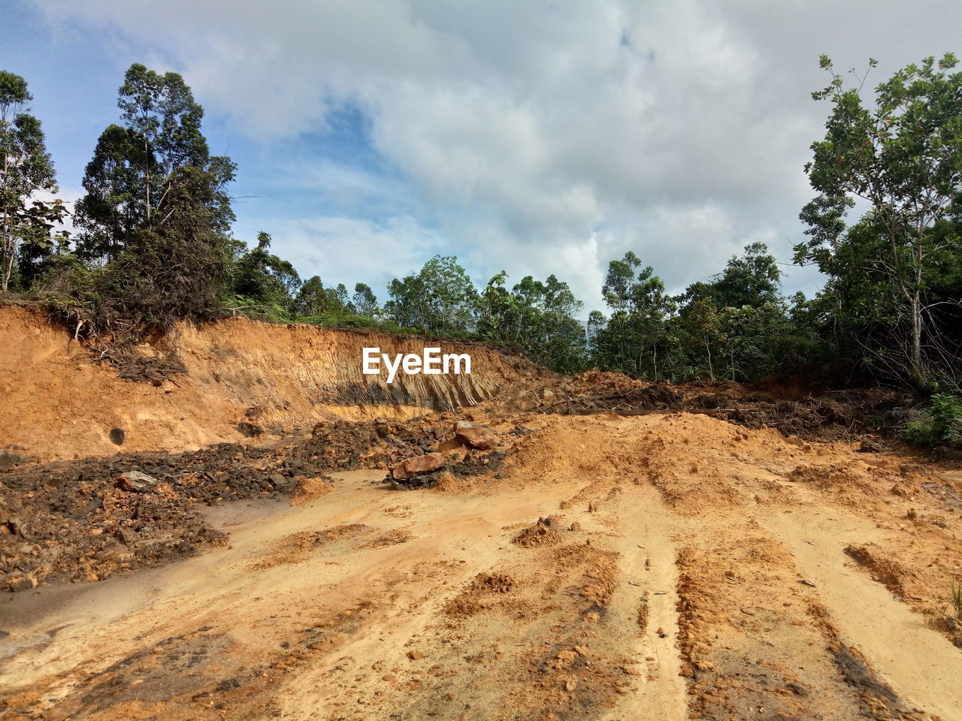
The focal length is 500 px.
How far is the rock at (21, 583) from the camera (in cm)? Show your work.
Edges: (8, 585), (36, 581)
True size ≈ 33.4 cm
Size in the image = √((36 - 8)² + (585 - 581)²) = 28 px
Distance = focal length × true size / size in the image = 500 × 33.4 / 28 = 596.4 cm
